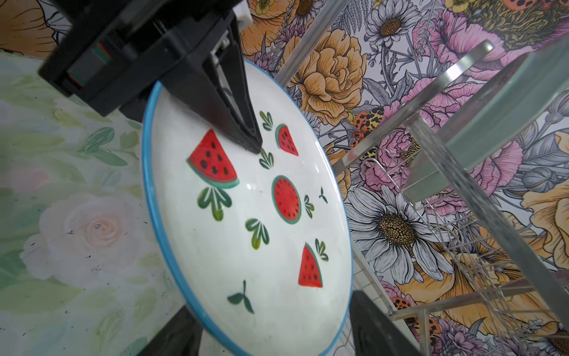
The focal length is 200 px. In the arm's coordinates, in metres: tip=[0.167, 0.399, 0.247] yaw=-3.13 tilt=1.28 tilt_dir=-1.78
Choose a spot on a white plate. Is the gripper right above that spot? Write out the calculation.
White plate: at (287, 316)
Where the gripper would land: (258, 310)
Error right in the picture ≈ 0.025 m
Error up in the picture ≈ 0.001 m
Picture right, in the arm's axes = (cos(yaw), sin(yaw)) = (cos(-3.13), sin(-3.13)) = (-1.000, -0.012)
Picture up, in the arm's axes = (-sin(yaw), cos(yaw)) = (0.012, -1.000)
Move = error right × picture right + error up × picture up = 0.025 × (-1.000, -0.012) + 0.001 × (0.012, -1.000) = (-0.025, -0.001) m
Goal = tip + move = (0.167, 0.399) + (-0.025, -0.001) = (0.142, 0.398) m
Length of the move = √((-0.025)² + (-0.001)²) = 0.025 m
Lined up (within 0.02 m)? 0.025 ≥ 0.02, so no
